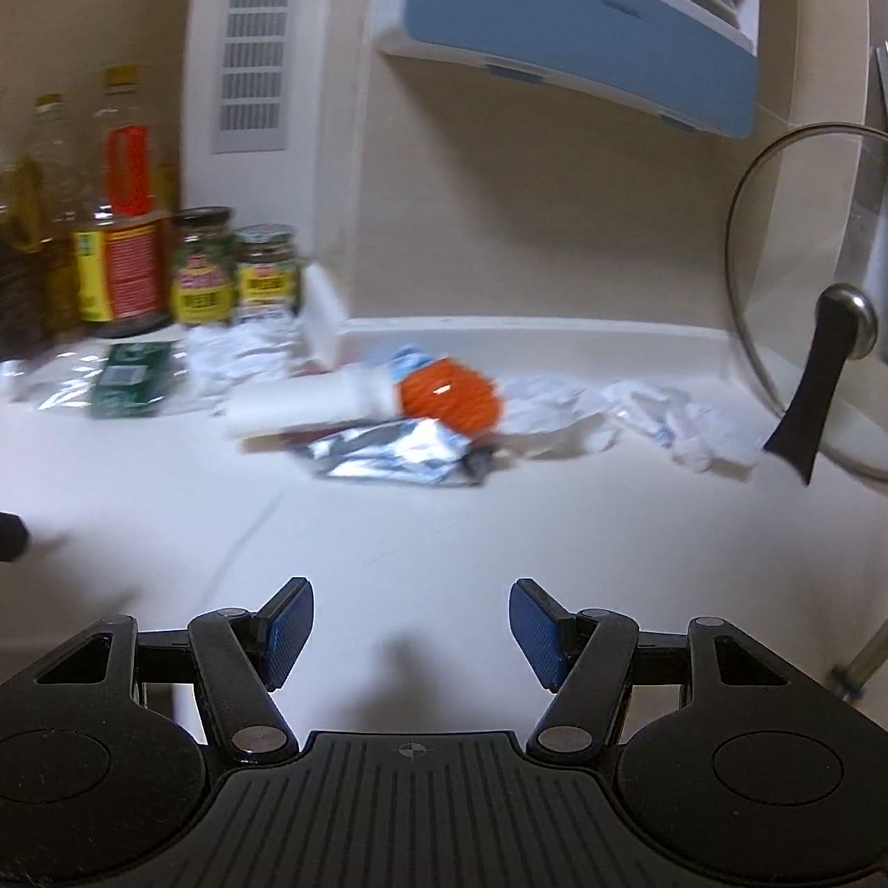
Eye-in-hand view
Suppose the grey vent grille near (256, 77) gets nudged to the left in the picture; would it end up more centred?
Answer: no
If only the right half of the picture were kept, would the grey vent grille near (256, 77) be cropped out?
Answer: yes
